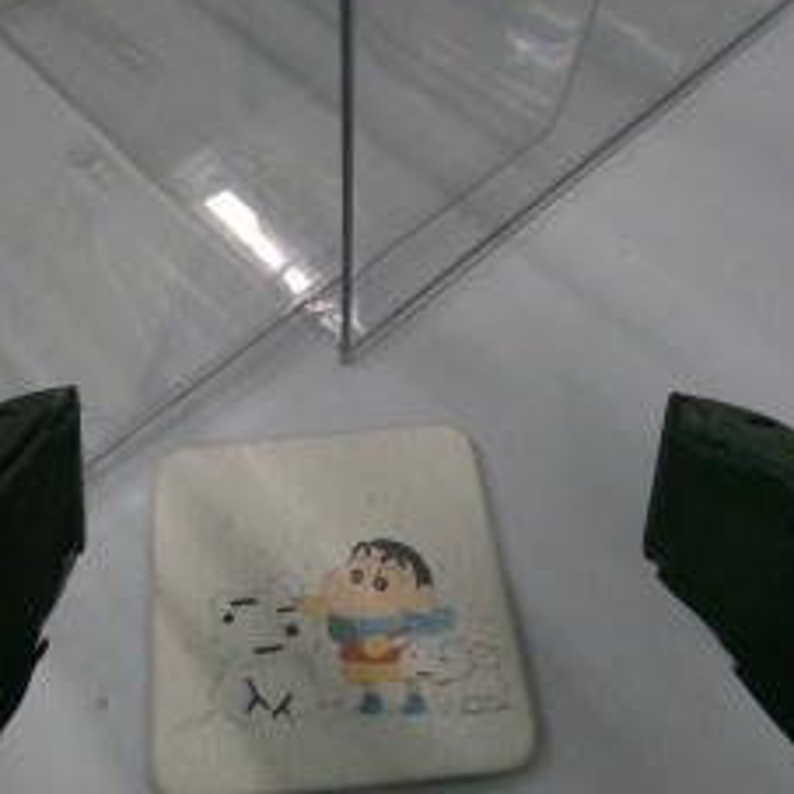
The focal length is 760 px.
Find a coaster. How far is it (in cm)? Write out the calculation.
Pixel: (337, 662)
Edges: (156, 628), (505, 595)
Apparent size = sqrt((505 - 156)**2 + (628 - 595)**2) = 351 px
True size ~ 5.8 cm
Distance = focal length * true size / apparent size = 760 * 5.8 / 351 = 12.6 cm
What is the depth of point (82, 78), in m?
0.199
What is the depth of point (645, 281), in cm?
15.8
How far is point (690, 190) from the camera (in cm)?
17.0
